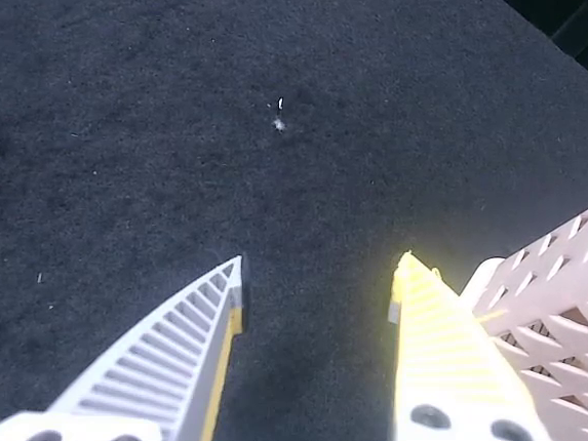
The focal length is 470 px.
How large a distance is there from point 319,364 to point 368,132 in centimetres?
13.0

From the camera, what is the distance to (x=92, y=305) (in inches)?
6.71

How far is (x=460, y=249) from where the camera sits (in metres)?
0.239

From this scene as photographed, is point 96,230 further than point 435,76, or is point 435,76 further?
point 435,76

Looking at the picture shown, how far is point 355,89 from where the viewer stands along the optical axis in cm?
26.8

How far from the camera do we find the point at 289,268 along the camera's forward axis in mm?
203

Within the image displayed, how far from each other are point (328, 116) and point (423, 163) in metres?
0.059

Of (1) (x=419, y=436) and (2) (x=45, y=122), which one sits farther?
(2) (x=45, y=122)

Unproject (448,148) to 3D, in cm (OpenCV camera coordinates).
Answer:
(9.1, -4.2, 27.2)

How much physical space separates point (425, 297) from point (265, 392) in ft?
0.273

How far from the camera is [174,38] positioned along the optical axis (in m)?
0.240

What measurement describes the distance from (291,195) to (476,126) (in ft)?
0.467

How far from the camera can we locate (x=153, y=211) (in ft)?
0.637

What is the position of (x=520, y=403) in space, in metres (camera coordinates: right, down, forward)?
(0.040, 0.032, 0.084)

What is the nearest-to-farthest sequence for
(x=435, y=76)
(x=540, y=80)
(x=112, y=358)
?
1. (x=112, y=358)
2. (x=435, y=76)
3. (x=540, y=80)

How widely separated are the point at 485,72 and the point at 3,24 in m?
0.287

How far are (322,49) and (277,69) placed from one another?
38 mm

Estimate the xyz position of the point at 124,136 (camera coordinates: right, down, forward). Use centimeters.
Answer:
(-7.5, -3.7, 20.5)

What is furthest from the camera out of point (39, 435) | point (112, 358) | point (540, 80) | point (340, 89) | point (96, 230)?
point (540, 80)

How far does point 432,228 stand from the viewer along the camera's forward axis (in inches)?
9.44

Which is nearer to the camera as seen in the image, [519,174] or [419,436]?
[419,436]

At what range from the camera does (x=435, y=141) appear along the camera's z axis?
0.271 m

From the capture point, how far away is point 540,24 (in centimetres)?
53.4
